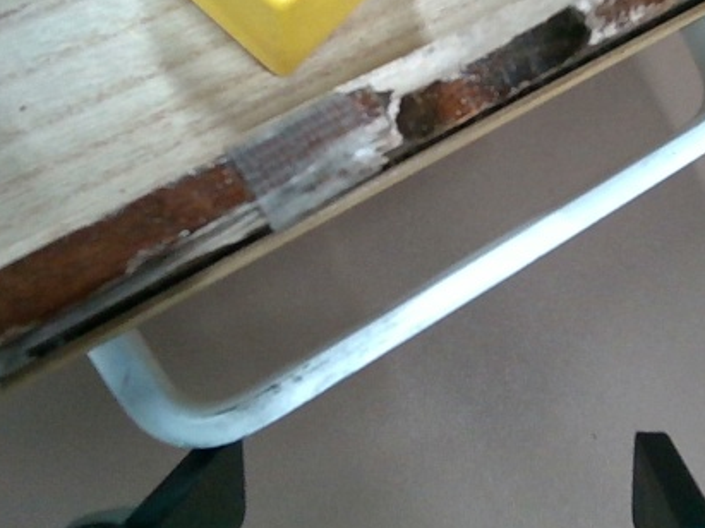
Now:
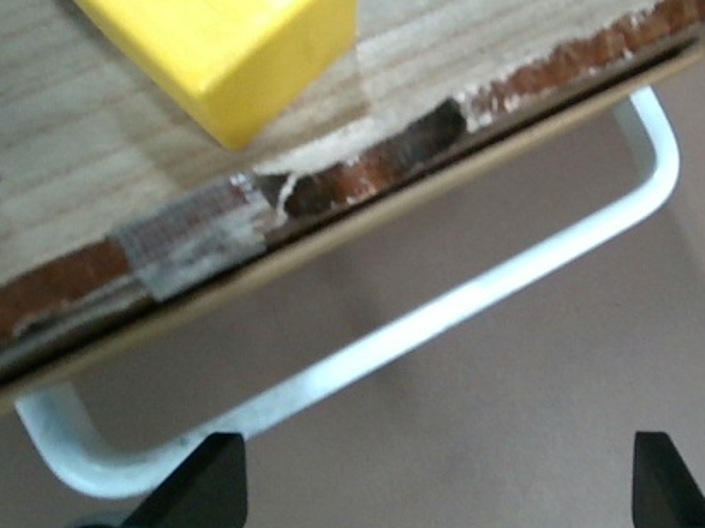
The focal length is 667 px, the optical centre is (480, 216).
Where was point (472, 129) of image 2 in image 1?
moved
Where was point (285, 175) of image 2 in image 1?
moved
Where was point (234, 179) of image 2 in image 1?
moved
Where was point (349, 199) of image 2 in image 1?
moved
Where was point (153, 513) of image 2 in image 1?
on the gripper
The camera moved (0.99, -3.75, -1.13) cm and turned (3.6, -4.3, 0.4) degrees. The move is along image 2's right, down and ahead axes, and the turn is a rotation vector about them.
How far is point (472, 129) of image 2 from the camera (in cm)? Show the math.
In image 1: it moved, so can't triangulate
Depth by eye: about 10.8 cm
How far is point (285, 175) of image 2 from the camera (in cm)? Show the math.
In image 1: it moved, so can't triangulate
Depth by eye: about 10.4 cm
